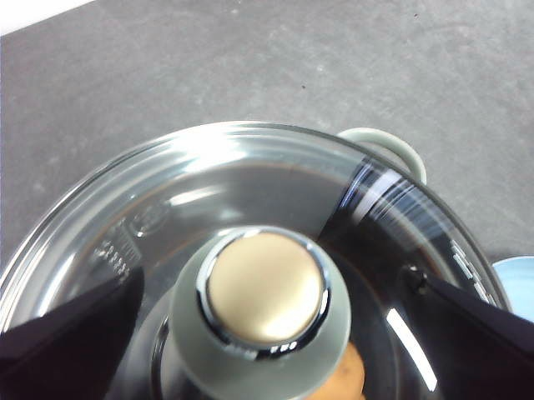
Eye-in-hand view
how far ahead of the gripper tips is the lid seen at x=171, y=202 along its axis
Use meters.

0.093 meters

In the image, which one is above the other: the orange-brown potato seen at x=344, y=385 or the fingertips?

the fingertips

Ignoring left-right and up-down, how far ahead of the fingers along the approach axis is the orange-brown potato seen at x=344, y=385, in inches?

1.7 inches

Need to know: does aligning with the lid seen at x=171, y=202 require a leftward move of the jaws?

yes

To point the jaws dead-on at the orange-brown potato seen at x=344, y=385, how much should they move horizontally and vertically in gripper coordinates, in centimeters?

right 3.8 centimeters; down 9.4 centimeters

